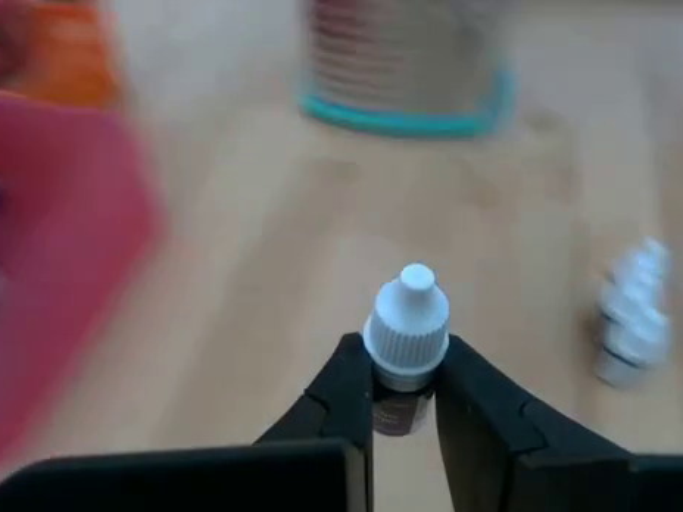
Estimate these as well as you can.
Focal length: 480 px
need width of the tiny white-capped bottle at (x=408, y=315)
Answer in mm. A rough figure will do. Digits only.

15

From this vantage point, how far off is the tiny white-capped bottle at (x=408, y=315) in mm? A rough figure will do. Digits only.

84

